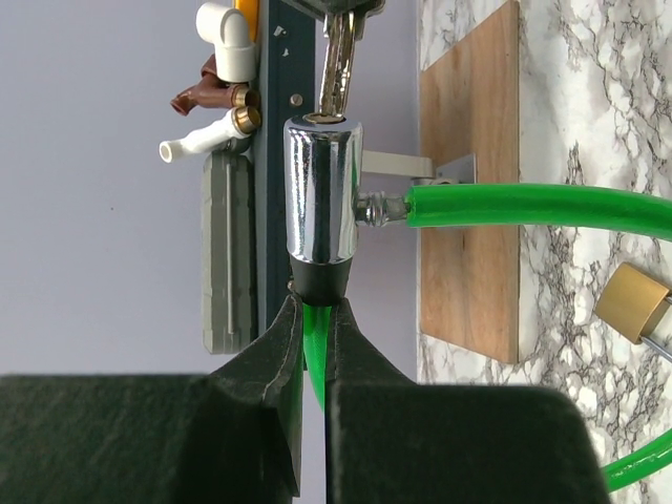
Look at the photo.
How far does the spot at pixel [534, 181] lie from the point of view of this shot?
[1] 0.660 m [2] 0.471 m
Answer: 2
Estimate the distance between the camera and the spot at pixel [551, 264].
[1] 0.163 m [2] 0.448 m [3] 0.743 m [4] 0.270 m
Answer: 2
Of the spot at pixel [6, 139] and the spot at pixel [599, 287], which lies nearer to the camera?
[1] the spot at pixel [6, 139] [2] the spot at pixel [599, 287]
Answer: 2
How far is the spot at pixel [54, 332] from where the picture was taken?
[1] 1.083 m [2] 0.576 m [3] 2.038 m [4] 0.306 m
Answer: 2
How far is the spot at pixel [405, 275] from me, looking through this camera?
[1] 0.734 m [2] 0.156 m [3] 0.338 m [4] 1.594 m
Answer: 1
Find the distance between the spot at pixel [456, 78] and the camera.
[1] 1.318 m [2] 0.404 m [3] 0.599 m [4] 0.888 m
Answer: 3
